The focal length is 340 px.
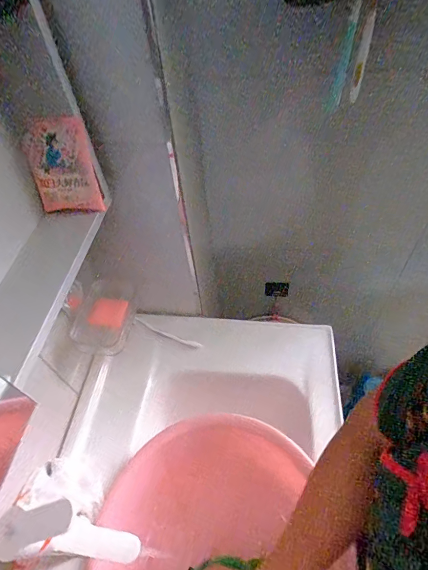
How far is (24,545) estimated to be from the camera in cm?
37.1

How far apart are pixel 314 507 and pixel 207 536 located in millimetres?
264

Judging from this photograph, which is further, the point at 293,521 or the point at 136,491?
the point at 136,491

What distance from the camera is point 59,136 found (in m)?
0.403

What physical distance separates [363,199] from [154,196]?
309 mm

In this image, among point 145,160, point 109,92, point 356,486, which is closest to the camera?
point 356,486

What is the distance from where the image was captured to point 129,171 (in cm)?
53.0

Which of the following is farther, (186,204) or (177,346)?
(177,346)

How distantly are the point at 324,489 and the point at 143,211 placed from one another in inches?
18.71

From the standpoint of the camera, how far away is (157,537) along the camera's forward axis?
1.871 feet

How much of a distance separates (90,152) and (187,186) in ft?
0.464

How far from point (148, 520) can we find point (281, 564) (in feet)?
0.889

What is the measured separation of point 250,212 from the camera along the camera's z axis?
0.504 metres

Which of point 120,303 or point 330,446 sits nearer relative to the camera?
point 330,446

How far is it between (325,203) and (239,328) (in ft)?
1.229

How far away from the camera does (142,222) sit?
0.599 m

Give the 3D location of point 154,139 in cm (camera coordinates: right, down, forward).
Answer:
(-7.9, -19.4, 46.1)

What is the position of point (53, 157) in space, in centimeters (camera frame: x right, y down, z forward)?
(-19.5, -15.5, 41.9)

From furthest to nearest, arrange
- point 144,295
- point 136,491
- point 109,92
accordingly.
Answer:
point 144,295 > point 136,491 > point 109,92

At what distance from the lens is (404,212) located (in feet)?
1.423

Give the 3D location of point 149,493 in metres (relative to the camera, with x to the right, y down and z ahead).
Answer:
(-0.108, 0.349, 0.578)

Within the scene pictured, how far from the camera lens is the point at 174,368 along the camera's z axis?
27.41 inches

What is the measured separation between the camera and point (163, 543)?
56.8 cm
